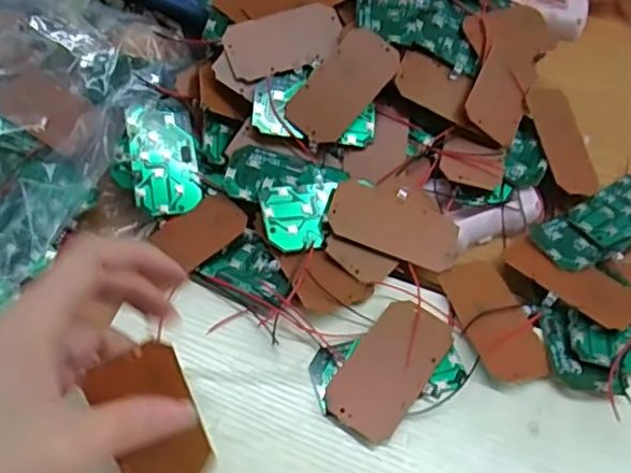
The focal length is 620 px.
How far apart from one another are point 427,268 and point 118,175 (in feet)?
0.611

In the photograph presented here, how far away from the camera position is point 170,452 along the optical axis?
27.4 cm

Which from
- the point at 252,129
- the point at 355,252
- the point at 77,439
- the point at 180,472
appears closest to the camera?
the point at 77,439

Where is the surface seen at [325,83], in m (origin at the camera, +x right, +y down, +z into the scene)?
(0.006, -0.093, 0.378)

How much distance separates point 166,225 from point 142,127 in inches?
2.46

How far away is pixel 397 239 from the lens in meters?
0.350

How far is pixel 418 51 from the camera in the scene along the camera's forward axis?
391 mm

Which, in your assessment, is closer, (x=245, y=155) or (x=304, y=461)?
(x=304, y=461)

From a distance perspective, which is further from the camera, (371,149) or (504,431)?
(371,149)

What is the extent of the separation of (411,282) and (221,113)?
15.2 cm

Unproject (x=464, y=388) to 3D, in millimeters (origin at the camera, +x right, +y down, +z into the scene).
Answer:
(73, 75, 307)

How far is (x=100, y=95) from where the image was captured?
1.184 feet

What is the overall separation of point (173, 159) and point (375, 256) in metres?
0.134

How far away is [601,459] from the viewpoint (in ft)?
0.953

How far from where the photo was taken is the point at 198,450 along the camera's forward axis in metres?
0.279

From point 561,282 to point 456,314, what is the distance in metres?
0.066

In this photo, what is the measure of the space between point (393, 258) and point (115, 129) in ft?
0.585

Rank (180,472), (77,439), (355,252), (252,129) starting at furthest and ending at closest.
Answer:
(252,129)
(355,252)
(180,472)
(77,439)

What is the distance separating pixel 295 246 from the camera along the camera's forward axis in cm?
33.7

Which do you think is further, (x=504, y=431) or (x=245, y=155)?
(x=245, y=155)

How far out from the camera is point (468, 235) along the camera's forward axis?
0.369 m

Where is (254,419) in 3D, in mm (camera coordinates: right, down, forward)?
(-29, 86, 294)

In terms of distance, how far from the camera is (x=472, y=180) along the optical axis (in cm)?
37.5
